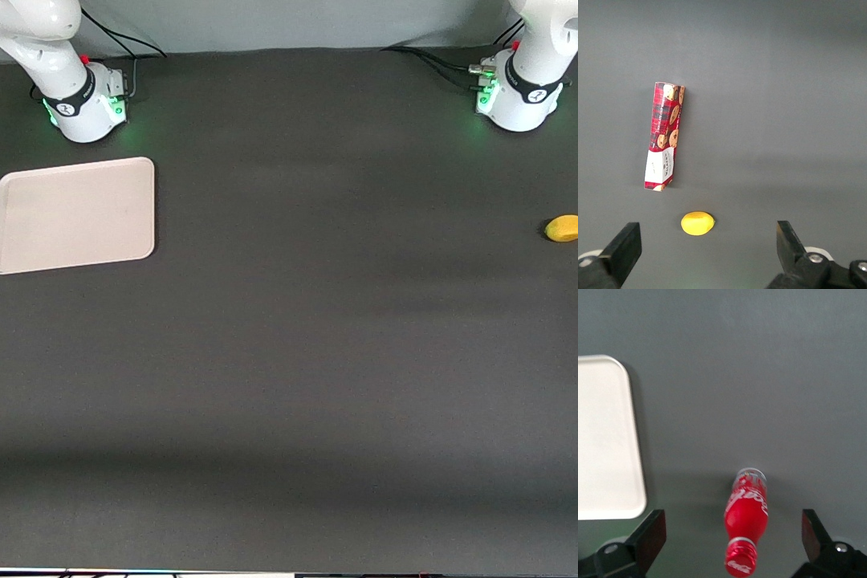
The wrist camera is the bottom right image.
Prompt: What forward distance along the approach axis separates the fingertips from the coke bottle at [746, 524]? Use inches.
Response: The approach-axis offset between the TCP and the coke bottle at [746, 524] is 2.8 inches.

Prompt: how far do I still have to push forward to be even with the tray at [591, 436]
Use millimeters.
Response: Looking down the gripper's axis, the fingertips are behind the tray at [591, 436] by 220 millimeters.

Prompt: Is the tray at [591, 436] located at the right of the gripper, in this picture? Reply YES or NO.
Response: NO

